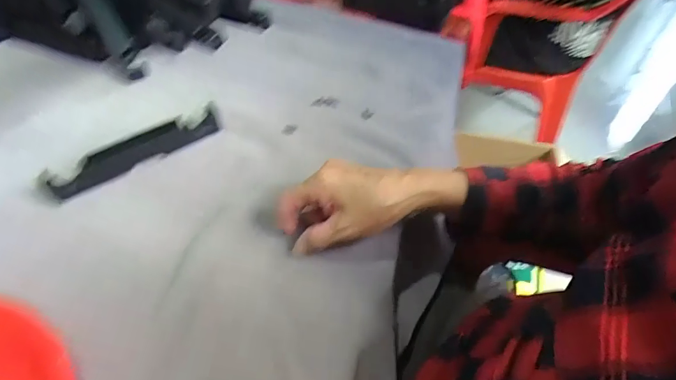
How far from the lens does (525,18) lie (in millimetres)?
820

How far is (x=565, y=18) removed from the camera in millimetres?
771

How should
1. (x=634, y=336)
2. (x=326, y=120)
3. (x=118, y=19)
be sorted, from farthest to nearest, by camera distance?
(x=118, y=19), (x=326, y=120), (x=634, y=336)

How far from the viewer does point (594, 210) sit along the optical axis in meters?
0.346

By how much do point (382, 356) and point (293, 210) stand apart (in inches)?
5.99

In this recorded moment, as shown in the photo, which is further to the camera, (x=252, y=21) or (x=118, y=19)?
(x=252, y=21)

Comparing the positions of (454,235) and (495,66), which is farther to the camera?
(495,66)

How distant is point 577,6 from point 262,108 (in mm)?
636

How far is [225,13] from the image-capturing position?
660 mm

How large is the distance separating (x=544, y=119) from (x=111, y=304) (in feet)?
3.543

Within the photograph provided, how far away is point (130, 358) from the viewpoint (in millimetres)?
317

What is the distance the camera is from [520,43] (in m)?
0.889

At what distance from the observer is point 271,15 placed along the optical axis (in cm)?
65.6

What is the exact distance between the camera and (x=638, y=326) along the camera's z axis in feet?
0.674

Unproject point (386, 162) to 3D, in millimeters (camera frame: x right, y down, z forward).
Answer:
(61, -34, 492)

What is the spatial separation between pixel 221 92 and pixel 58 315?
0.315 metres

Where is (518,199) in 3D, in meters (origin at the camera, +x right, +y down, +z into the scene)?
(0.165, 0.008, 0.361)

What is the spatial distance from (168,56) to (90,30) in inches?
5.18

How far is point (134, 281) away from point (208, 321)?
3.29 inches

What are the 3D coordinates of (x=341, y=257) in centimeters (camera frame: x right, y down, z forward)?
(0.3, 6.4, 37.0)

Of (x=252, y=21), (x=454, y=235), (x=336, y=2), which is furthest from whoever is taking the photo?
(x=336, y=2)

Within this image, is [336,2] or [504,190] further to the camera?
[336,2]

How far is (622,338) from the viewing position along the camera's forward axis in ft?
0.682
